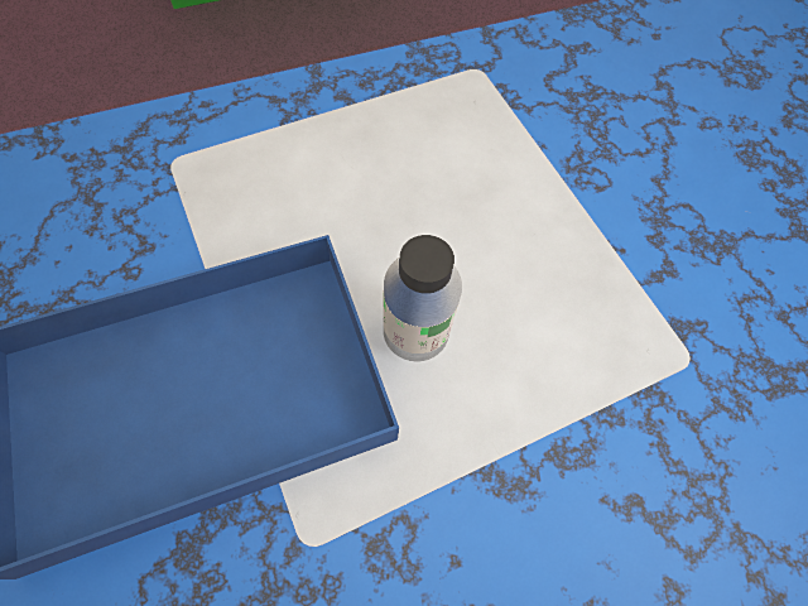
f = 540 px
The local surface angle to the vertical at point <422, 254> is 90°.
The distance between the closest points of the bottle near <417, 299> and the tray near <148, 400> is 0.6 inches.
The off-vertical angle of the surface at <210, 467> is 90°.
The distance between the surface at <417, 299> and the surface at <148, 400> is 7.5 inches.
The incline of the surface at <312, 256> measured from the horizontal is 90°.
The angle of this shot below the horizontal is 63°.
